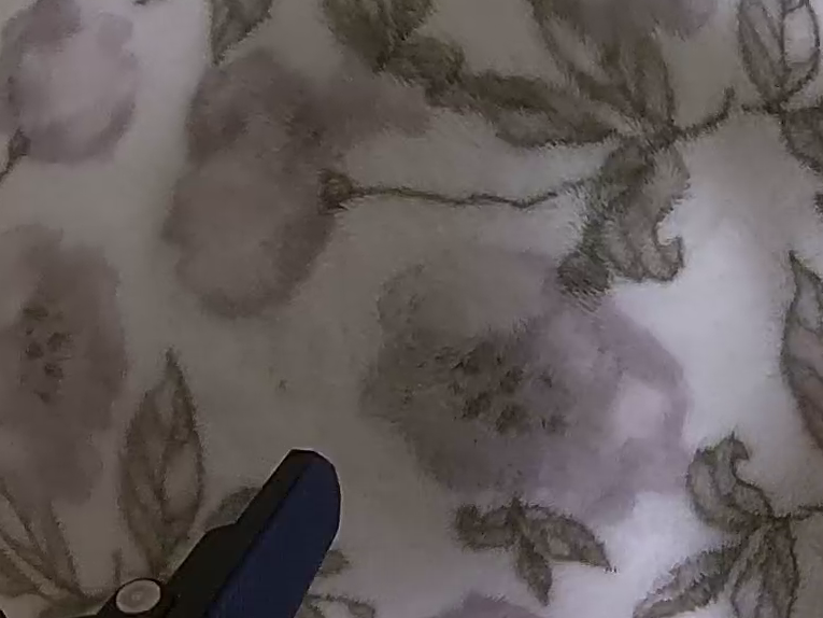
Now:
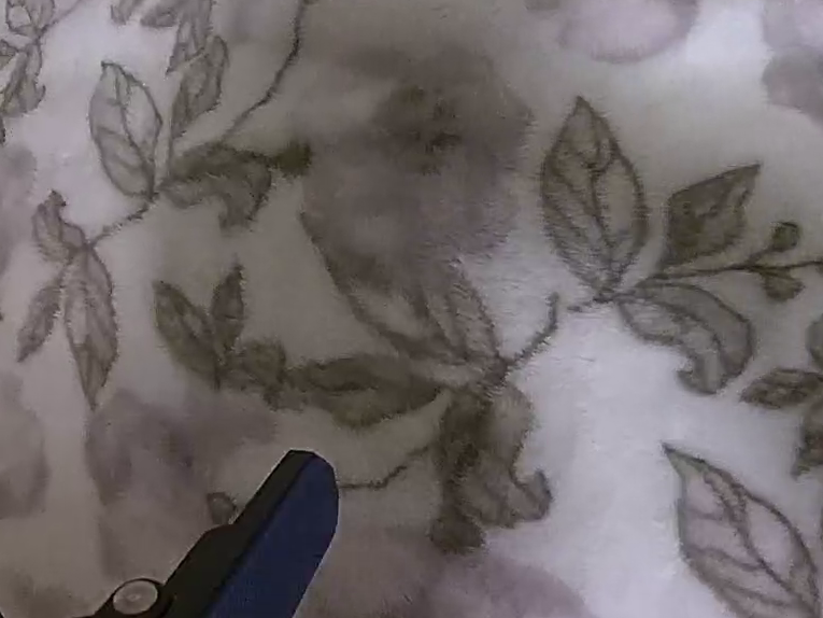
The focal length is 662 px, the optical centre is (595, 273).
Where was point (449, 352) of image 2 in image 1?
[628, 104]
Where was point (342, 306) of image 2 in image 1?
[535, 34]
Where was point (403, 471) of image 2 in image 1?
[553, 198]
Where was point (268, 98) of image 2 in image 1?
out of view
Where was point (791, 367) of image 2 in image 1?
out of view
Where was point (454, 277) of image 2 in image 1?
[648, 44]
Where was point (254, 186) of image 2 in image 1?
out of view
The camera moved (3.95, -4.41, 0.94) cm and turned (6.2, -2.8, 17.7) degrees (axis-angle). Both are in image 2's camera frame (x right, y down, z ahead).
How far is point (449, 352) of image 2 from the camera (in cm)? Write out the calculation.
Same point in image 1: (628, 104)
Lens distortion: small
Without the rotation = (628, 104) rotated by (-6.2, 2.8, -17.7) degrees = (618, 170)
Disparity in y = 170 - 352 = -182 px
Pixels from centre = 170 - 273 = -103 px
Depth = (focal length * move down - pixels from centre * move ahead) / disparity = (662 * (-4.41) - (-103) * 0.94) / (-182) = (-2919.42 - (-96.82)) / (-182) = -2822.6 / (-182) = 15.5 cm
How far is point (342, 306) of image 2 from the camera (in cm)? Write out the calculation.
Same point in image 1: (535, 34)
Lens distortion: too large to triangulate
Estimated depth ~ 15.2 cm
